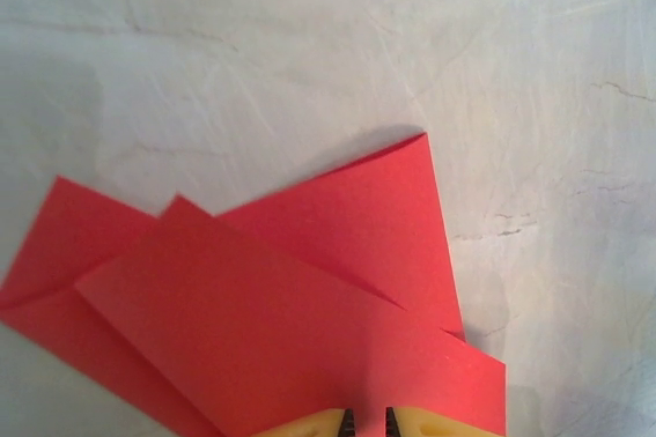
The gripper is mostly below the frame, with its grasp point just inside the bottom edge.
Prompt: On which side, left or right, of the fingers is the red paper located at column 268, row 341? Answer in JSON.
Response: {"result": "left"}

